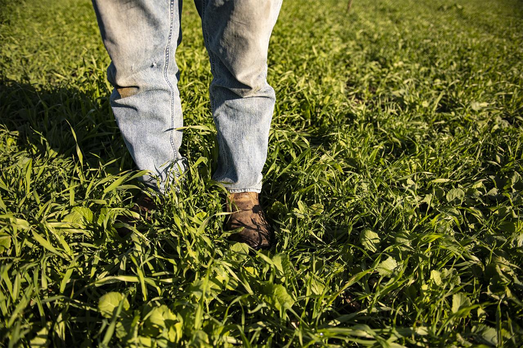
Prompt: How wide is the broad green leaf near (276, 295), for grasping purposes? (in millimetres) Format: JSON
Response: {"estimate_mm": 53}

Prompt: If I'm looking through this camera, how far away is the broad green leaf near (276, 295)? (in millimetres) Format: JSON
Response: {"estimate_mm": 836}

